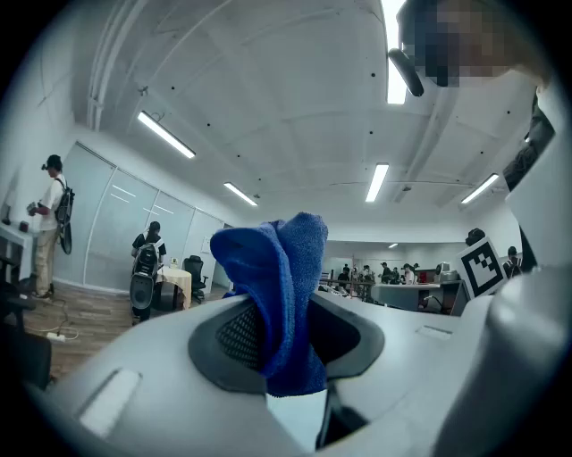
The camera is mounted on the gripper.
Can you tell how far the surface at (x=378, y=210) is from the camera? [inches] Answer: 147.7 in
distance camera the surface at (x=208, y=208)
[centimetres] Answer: 370.6 cm
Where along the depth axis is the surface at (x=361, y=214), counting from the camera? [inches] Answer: 153.6 in
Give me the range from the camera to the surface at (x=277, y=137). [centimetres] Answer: 256.2 cm
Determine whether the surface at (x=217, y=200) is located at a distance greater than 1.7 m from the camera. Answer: Yes
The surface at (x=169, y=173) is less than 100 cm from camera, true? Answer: No
